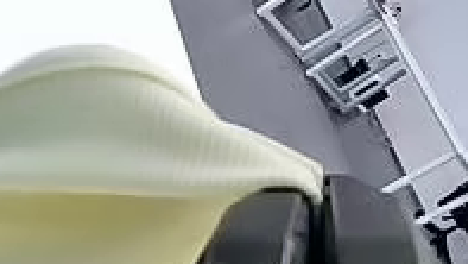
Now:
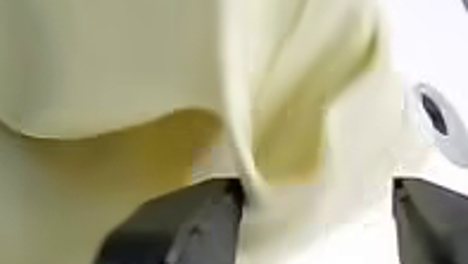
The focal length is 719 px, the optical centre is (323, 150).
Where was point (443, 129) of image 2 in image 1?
out of view
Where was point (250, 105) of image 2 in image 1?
out of view
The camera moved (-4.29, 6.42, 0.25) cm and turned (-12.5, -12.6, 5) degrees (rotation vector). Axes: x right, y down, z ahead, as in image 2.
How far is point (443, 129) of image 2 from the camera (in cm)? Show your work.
Match in image 1: out of view, so can't triangulate
Depth by eye ≈ 41.2 cm
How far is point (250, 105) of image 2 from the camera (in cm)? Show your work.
Match in image 1: out of view, so can't triangulate
Depth by eye ≈ 10.5 cm
